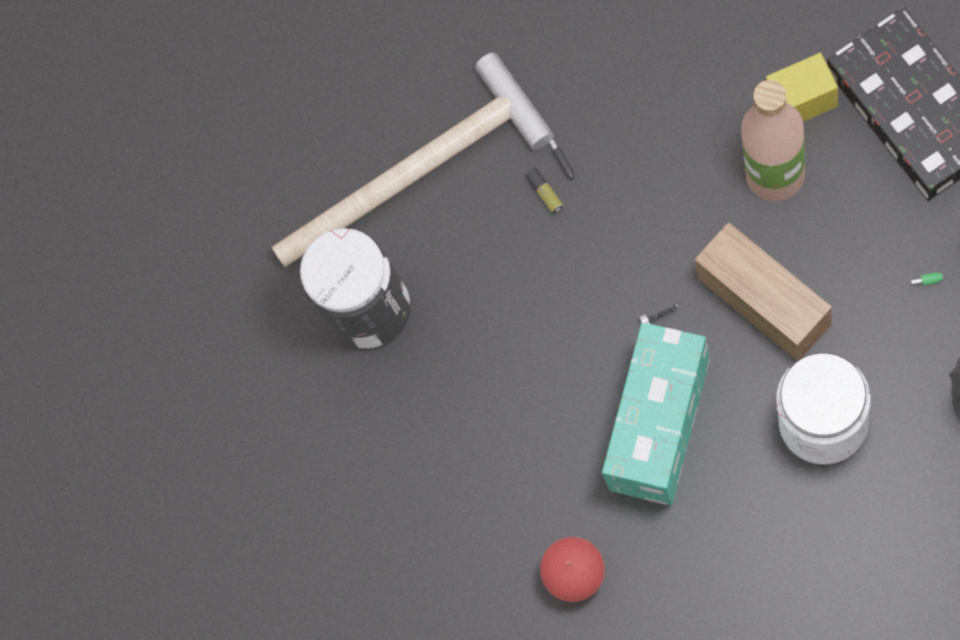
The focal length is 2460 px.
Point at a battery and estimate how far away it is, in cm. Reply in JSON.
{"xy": [544, 190], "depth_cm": 253.5}
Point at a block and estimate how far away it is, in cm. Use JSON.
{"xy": [763, 292], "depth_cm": 241.8}
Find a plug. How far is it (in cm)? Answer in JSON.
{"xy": [562, 160], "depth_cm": 254.7}
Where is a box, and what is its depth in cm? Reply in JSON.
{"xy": [905, 98], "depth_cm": 248.1}
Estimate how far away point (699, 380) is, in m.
2.429
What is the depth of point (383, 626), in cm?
245.4
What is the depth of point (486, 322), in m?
2.522
